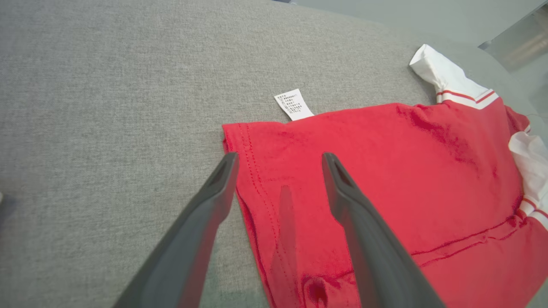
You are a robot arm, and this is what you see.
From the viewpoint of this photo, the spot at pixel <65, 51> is 0.140 meters away.
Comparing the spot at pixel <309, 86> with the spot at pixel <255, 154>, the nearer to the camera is the spot at pixel <255, 154>.
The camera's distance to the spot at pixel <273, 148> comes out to 0.158 meters.
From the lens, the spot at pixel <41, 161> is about 0.113 meters away.
